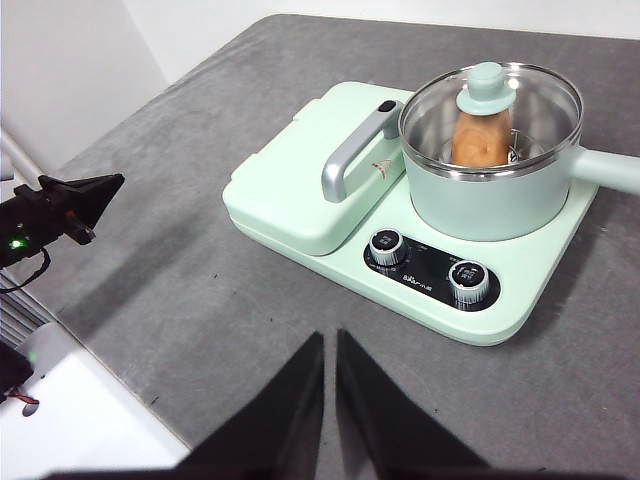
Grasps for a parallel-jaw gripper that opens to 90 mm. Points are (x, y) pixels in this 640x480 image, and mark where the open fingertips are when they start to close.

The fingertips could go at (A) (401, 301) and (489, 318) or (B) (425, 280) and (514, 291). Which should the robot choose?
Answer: B

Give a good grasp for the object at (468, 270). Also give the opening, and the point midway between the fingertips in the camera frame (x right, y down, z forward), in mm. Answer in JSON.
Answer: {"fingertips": [[436, 284], [501, 285]], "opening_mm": 54, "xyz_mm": [122, 40, 394]}

